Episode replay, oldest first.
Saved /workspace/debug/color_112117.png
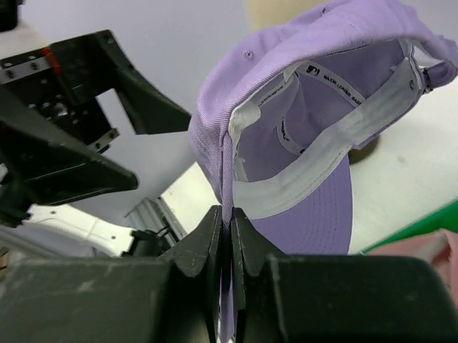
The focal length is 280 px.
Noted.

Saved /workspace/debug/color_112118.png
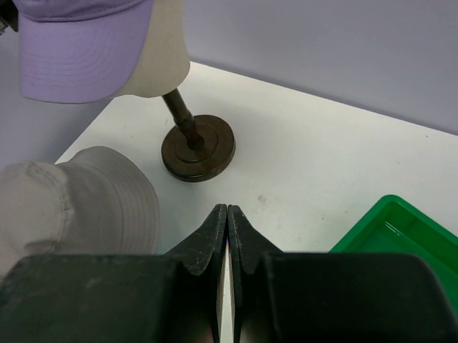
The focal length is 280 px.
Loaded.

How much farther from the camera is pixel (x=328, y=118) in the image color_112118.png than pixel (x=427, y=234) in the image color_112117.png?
0.143 metres.
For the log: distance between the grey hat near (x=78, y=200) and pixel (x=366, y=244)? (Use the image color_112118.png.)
0.404 metres.
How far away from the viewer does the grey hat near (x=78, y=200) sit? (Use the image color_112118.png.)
0.316 metres.
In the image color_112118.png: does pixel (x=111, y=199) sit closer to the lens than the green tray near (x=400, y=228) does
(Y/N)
Y.
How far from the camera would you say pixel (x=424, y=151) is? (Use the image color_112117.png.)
0.538 metres.
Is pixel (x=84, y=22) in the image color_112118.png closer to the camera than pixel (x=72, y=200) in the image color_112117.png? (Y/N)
N.
